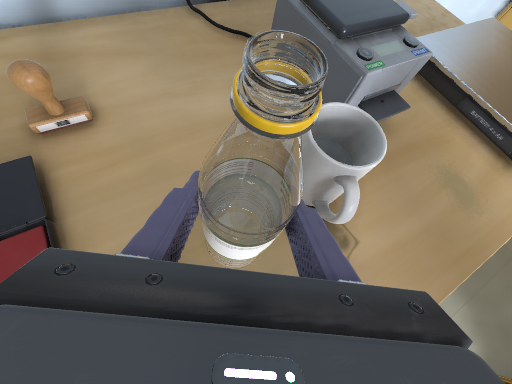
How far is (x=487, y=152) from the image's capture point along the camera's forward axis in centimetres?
38.4

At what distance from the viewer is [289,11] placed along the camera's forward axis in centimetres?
31.2

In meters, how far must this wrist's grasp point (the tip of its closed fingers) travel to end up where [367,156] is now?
0.138

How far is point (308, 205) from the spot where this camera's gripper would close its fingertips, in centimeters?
11.2

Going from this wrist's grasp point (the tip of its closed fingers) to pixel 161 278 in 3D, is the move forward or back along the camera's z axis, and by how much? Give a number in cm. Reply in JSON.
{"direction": "back", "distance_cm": 14.0}

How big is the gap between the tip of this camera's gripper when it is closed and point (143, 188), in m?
0.131

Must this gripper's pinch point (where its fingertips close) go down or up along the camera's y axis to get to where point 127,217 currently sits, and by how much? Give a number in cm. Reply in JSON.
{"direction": "down", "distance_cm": 2.9}

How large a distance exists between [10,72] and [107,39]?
0.187 m

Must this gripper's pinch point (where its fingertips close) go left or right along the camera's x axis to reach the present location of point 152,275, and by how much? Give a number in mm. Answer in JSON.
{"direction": "left", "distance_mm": 20}

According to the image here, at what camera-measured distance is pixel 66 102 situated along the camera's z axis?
0.918 feet

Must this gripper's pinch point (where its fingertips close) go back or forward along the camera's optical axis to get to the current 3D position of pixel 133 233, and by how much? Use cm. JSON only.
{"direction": "forward", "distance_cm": 3.5}

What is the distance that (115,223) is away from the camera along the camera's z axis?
245 millimetres

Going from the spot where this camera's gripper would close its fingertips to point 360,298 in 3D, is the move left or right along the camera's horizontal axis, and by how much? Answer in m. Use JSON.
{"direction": "right", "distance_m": 0.044}

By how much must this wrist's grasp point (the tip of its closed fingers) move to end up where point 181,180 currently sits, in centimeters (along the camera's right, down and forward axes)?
(-7.8, -1.2, 7.0)

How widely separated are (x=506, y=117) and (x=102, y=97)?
591 mm

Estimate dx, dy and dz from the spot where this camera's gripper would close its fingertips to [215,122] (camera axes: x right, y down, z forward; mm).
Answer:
(-46, -95, 115)

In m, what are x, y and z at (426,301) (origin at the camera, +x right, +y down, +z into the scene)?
(0.058, 0.037, 0.080)

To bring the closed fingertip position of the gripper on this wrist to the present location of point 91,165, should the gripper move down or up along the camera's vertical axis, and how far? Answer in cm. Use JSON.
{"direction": "up", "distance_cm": 2.9}

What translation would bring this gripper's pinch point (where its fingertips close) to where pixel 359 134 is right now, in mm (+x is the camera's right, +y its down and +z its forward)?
(123, -61, 46)

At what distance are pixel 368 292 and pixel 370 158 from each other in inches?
7.50
